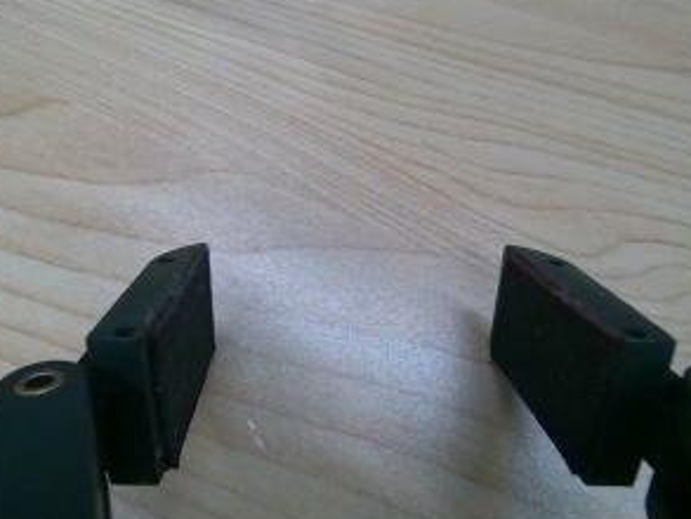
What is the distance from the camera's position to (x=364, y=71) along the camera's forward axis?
15.1 cm

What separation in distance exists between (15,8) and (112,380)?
153mm

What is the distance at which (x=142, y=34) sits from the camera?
153 mm

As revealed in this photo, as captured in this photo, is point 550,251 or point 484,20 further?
point 484,20

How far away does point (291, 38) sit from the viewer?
156 millimetres

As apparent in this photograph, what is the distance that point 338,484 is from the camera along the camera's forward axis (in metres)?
0.10

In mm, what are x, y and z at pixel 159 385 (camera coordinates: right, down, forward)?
(-24, 16, 65)

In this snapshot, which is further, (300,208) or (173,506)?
(300,208)

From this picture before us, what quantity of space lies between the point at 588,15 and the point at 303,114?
102 millimetres

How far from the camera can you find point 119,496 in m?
0.09

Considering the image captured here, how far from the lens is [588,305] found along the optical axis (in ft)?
0.24

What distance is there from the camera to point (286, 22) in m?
0.16

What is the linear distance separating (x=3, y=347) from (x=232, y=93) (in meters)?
0.09

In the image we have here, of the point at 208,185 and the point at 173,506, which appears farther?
the point at 208,185

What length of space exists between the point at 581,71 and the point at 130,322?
5.86 inches

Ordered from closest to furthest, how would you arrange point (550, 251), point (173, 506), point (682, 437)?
point (682, 437), point (173, 506), point (550, 251)

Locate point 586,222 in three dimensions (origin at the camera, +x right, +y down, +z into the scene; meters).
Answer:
(0.059, -0.009, 0.131)

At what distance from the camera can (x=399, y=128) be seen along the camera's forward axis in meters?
0.14

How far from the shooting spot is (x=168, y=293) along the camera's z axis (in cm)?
7.2

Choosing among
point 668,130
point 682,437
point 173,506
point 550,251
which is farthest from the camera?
point 668,130

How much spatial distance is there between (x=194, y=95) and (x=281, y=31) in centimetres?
3.6

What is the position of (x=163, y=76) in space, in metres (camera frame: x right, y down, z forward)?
(-0.052, -0.053, 0.145)

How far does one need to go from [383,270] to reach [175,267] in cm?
5.2
